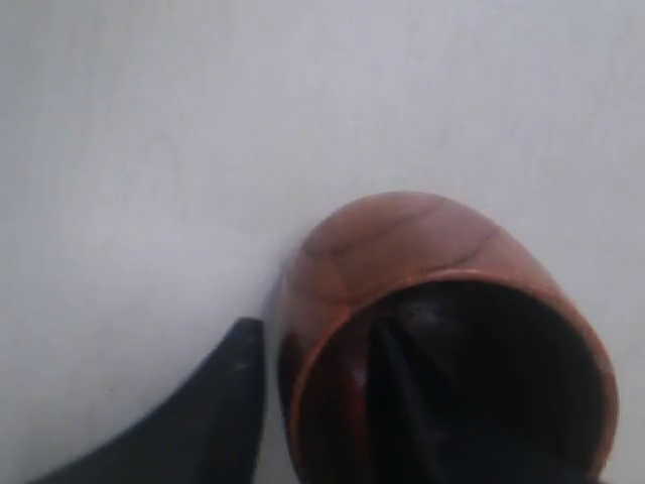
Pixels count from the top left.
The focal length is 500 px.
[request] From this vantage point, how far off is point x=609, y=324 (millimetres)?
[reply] approximately 178mm
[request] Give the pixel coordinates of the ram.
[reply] not in frame
